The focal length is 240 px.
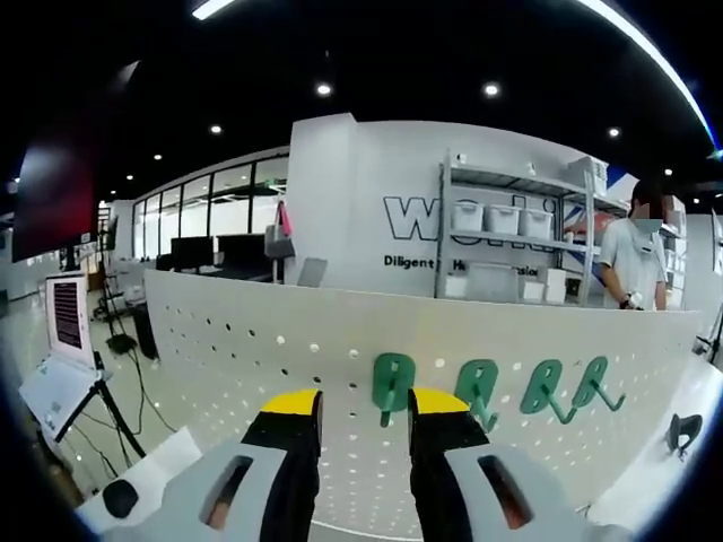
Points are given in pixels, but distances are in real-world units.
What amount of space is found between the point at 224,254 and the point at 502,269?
3791 mm

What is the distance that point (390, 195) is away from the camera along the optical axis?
95.46 inches

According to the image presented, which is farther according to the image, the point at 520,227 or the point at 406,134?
the point at 406,134

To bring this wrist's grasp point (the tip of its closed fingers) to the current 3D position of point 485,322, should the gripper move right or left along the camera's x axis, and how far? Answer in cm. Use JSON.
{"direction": "right", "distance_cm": 5.5}

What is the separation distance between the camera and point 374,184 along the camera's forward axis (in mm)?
2443

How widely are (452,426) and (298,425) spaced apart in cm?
5.6

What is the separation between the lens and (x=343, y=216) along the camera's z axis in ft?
7.61

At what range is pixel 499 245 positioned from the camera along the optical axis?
2.24 m

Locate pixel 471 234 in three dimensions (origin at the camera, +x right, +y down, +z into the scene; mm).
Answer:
(868, -369, 1789)

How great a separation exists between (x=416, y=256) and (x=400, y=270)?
0.22 metres

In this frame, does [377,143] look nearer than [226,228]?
Yes

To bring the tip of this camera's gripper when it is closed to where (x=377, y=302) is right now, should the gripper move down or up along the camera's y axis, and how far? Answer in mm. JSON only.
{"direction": "up", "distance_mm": 43}

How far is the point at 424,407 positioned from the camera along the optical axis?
8.8cm

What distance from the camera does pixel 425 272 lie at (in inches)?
97.08

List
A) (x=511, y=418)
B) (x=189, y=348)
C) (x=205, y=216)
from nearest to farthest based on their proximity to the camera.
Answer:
(x=511, y=418) → (x=189, y=348) → (x=205, y=216)

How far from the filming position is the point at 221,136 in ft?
9.30

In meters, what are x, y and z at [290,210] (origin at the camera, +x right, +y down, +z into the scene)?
(-0.801, -0.746, 2.423)

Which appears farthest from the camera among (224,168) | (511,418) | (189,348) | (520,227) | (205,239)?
(224,168)

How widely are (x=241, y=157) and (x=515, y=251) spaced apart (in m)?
4.27

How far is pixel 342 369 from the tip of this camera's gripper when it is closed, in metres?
0.03

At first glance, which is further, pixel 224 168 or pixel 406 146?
pixel 224 168

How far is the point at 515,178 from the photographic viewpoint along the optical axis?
1699 mm

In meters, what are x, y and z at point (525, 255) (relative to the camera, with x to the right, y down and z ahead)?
(1.756, -0.260, 2.179)

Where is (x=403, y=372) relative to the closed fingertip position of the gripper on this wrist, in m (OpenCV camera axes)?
(0.012, 0.000, 0.006)

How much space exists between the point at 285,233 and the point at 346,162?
0.97 meters

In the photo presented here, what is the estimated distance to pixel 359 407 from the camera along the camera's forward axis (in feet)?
0.48

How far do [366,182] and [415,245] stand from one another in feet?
2.85
